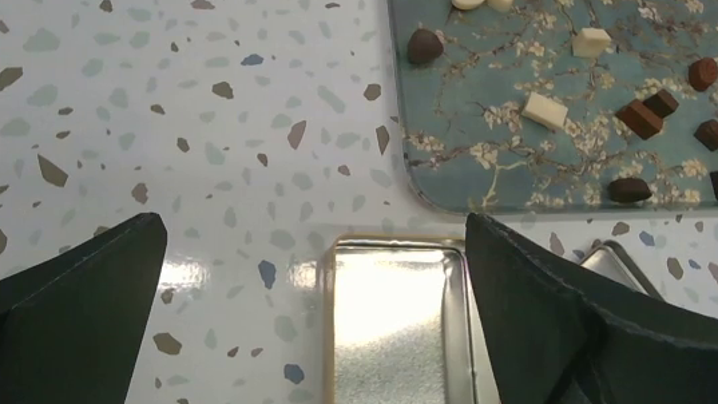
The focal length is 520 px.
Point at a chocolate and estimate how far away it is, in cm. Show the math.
Location: (702, 71)
Edge pixels: (703, 58), (703, 91)
Apparent span = 91 − 58 = 33 px
Real span ≈ 3.3 cm
Distance from the camera = focal length × real span ÷ apparent span = 520 × 3.3 ÷ 33 = 52.0 cm
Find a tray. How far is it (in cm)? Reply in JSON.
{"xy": [675, 2], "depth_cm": 55.7}
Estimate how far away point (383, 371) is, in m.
0.377
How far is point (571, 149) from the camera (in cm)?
46.7
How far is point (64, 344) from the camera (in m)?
0.093
